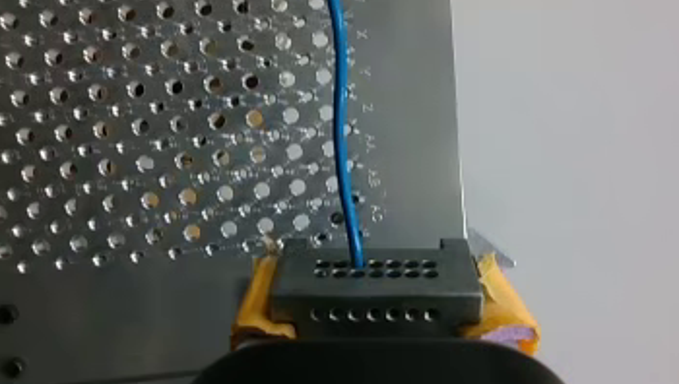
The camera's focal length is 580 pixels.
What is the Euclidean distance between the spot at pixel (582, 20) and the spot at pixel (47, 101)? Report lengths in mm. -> I'd say 300 millimeters.
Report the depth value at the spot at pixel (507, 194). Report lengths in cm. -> Roughly 34.7 centimeters.
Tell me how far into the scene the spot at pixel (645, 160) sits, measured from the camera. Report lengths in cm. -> 35.0 centimeters, roughly.
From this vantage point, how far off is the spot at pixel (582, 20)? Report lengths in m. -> About 0.335 meters from the camera.
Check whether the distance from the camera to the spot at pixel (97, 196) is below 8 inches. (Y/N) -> N
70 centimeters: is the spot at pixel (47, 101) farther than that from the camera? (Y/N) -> N
